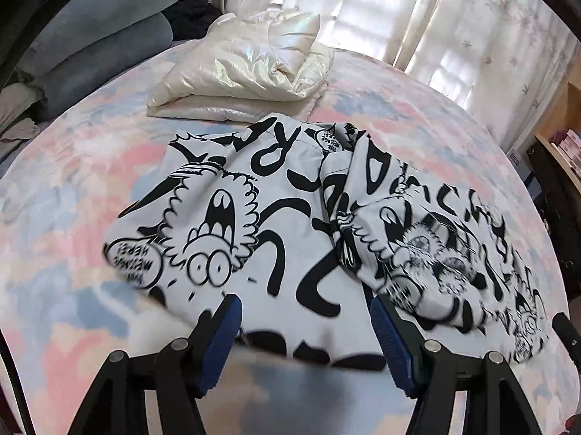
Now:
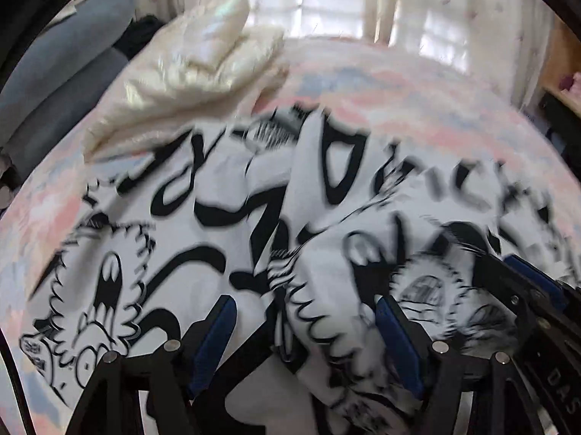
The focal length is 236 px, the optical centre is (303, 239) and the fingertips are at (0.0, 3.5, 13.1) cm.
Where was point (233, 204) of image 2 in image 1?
[314, 178]
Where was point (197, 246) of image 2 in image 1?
[293, 197]
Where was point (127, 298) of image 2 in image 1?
[244, 220]
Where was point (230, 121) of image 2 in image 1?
[302, 121]
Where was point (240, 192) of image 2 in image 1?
[318, 172]
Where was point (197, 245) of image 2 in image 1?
[293, 197]
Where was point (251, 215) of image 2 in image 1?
[327, 188]
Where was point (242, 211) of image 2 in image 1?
[319, 184]
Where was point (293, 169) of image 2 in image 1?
[352, 167]
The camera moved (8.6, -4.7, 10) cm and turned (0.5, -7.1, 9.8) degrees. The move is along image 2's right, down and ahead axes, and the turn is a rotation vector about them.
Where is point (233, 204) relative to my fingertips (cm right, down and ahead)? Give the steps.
Match in image 1: (314, 178)
Lens distortion: small
Corrected for the turn = (314, 178) rotated by (-0.5, 7.1, -9.8) degrees = (333, 176)
Shift in x = 333 - 233 = 100 px
Pixels from centre = 333 - 303 = 30 px
Depth = (focal length * move right - pixels from centre * move ahead) / shift = (236 * 8.6 - 30 * 10) / 100 = (2029.6 - 300) / 100 = 1729.6 / 100 = 17.3 cm
Right of the camera ≈ -5.3 cm
Down from the camera ≈ -2.7 cm
Offset = (right, down, depth) - fingertips = (-5.3, -2.7, 17.3) - (0.0, 3.5, 13.1) = (-5.3, -6.2, 4.2) cm
Between the fingers? no
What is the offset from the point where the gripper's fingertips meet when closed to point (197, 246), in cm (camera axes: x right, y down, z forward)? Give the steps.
Match in image 1: (293, 197)
Lens distortion: small
Corrected for the turn = (293, 197) rotated by (-0.5, 7.1, -9.8) degrees = (315, 199)
Shift in x = 315 - 197 = 118 px
Pixels from centre = 315 - 303 = 12 px
Depth = (focal length * move right - pixels from centre * move ahead) / shift = (236 * 8.6 - 12 * 10) / 118 = (2029.6 - 120) / 118 = 1909.6 / 118 = 16.2 cm
Right of the camera ≈ -7.9 cm
Down from the camera ≈ 0.5 cm
Offset = (right, down, depth) - fingertips = (-7.9, 0.5, 16.2) - (0.0, 3.5, 13.1) = (-7.9, -3.0, 3.1) cm
Between the fingers? no
